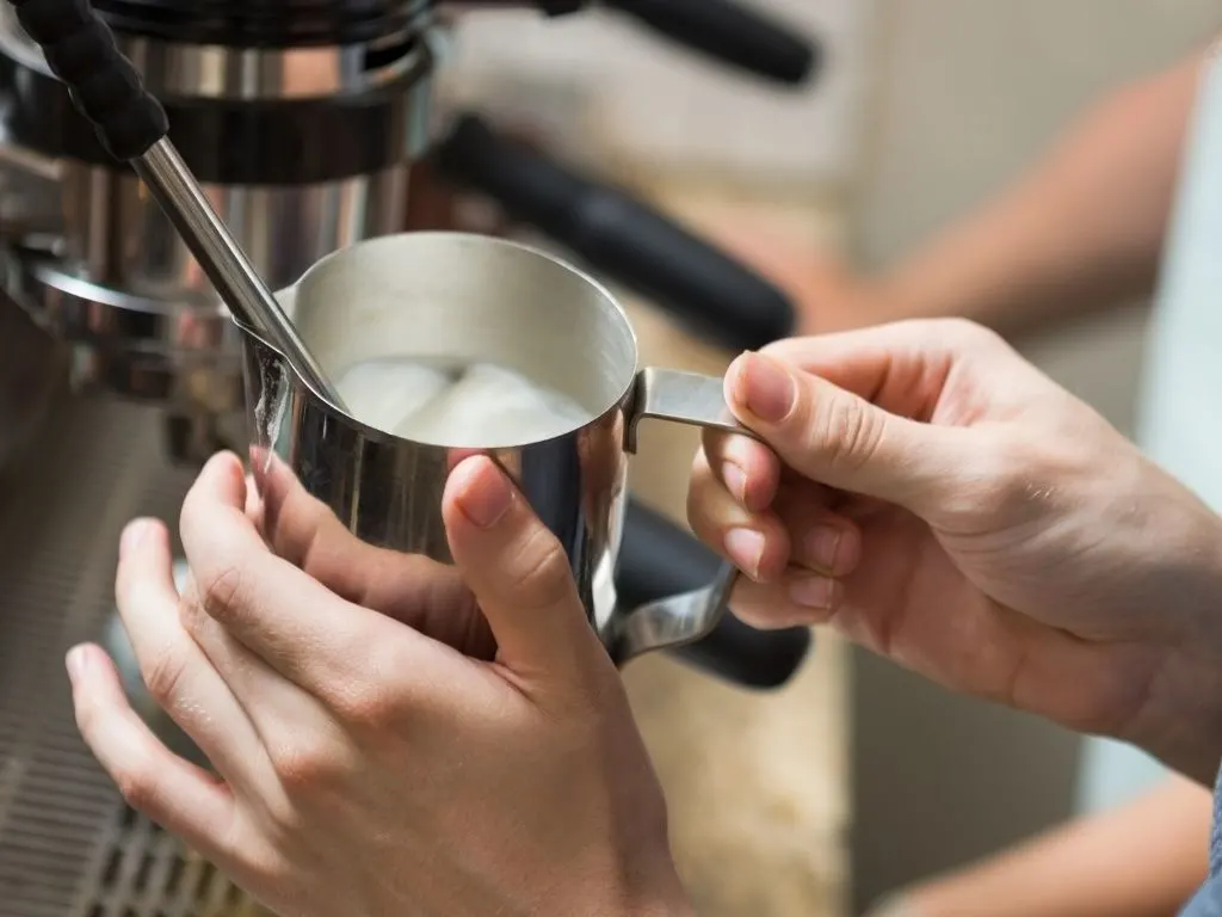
Which is the more faraway one, the black rubber grip at (619,238) or the milk pitcher handle at (716,583)? Tell me briefly.
Answer:
That's the black rubber grip.
Please tell me the depth of the stainless steel milk pitcher at (506,336) as seen from the camera. Use cm. A rough figure will do. Tell me briefly.
Answer:
Its depth is about 46 cm.
I want to know how far the frothed milk at (456,402) is from the camera. Use cm. A rough figure will do. Tell me briefly.
Answer:
It's roughly 45 cm from the lens.
In this image, is the spot at pixel (79,331) over 28 cm away from the camera? (yes/no)
Answer:
yes
Of the two, the spot at pixel (366,54) and the spot at pixel (409,666), which one is farther back? Tell me briefly.
Answer:
I'd go with the spot at pixel (366,54).
What's the distance from my viewpoint to the spot at pixel (1036,557) (cm)? A rough figure will do. Tell me briefly.
Answer:
I'd estimate 49 cm.
